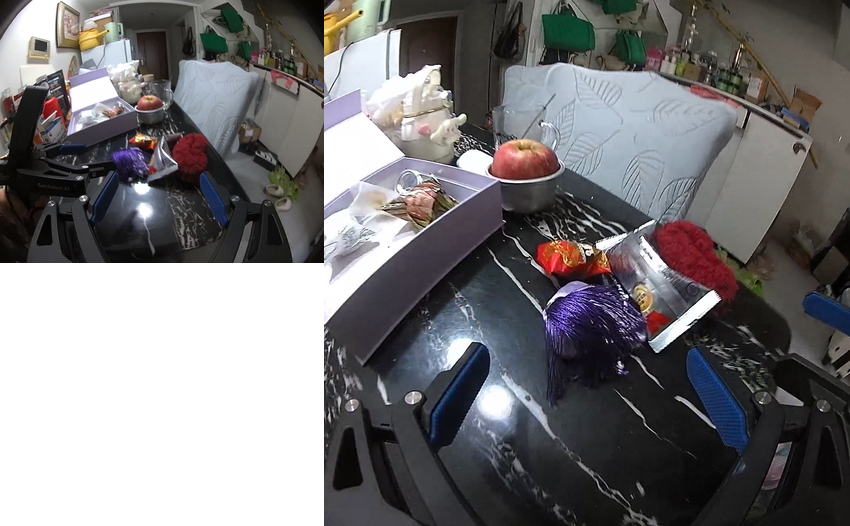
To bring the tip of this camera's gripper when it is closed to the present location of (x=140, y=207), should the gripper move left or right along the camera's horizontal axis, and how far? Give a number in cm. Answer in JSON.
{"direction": "left", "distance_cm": 3.2}

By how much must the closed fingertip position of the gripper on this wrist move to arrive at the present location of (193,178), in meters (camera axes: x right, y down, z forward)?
(0.056, 0.031, 0.066)

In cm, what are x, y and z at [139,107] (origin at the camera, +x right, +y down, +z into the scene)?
(-5.8, -9.2, 36.2)

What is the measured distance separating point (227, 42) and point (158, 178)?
251.0cm

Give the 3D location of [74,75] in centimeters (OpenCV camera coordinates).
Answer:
(-59.5, -44.2, 64.6)

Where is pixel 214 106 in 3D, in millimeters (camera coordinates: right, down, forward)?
(210, -120, 432)

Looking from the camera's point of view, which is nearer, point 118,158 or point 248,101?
point 118,158

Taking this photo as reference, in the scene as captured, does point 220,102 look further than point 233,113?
Yes

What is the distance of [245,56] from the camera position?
1.446m

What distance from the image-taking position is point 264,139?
1.160m

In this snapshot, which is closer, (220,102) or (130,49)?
(220,102)

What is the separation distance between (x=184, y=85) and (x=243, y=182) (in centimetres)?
100.2

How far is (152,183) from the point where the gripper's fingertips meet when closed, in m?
0.105

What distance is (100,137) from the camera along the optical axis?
0.337 meters

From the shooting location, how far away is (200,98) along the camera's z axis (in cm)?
50.9

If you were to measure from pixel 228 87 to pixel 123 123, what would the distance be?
0.380 meters

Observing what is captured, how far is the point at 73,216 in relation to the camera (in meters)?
0.051

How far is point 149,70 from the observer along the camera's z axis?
3.567 meters

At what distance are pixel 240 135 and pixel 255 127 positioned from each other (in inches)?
9.61

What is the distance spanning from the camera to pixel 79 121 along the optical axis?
398 mm

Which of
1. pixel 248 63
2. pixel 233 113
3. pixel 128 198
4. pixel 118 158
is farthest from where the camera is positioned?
pixel 248 63

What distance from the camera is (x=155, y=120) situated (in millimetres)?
378

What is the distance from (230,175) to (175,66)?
146.24 inches

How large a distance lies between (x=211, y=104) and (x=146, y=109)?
0.870ft

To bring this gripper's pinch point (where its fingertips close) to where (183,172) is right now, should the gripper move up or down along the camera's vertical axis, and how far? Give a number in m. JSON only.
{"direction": "down", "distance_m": 0.020}

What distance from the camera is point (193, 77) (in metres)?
0.550

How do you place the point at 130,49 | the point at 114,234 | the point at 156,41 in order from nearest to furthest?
1. the point at 114,234
2. the point at 130,49
3. the point at 156,41
